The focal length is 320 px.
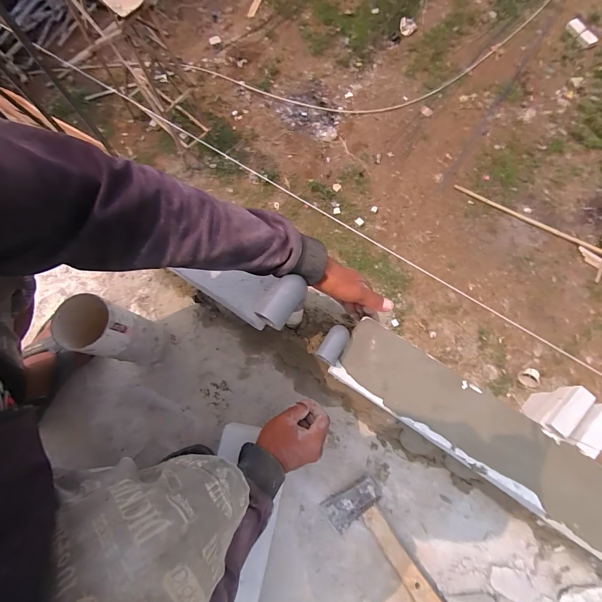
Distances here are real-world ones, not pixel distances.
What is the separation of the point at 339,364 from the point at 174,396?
317 millimetres

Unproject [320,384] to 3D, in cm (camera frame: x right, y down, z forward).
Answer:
(3.4, 14.7, 56.0)

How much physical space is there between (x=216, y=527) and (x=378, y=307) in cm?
31.4

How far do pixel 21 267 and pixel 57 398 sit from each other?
1.371 ft

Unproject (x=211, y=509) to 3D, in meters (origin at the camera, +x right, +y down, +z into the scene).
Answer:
(-0.060, 0.138, 0.210)

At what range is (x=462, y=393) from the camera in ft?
1.45

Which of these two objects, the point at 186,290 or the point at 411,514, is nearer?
the point at 411,514

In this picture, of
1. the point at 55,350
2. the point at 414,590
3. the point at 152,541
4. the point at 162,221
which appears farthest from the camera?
the point at 55,350

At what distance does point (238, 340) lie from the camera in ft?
1.96

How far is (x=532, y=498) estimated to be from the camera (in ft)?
1.33

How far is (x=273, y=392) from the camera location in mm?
570

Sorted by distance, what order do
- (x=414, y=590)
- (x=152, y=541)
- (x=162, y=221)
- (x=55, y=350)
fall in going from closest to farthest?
(x=152, y=541)
(x=162, y=221)
(x=414, y=590)
(x=55, y=350)

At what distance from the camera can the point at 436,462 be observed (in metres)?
0.53

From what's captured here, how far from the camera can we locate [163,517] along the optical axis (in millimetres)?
192

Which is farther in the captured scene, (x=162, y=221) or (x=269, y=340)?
(x=269, y=340)

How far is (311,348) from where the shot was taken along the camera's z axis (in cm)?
54.4

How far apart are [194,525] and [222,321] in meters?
0.43

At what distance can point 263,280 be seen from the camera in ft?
1.60

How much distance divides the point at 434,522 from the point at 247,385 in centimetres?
37.5

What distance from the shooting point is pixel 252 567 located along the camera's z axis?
1.437ft

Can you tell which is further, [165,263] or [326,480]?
[326,480]

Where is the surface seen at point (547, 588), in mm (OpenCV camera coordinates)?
(374, 438, 486)

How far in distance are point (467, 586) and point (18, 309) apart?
2.354 ft
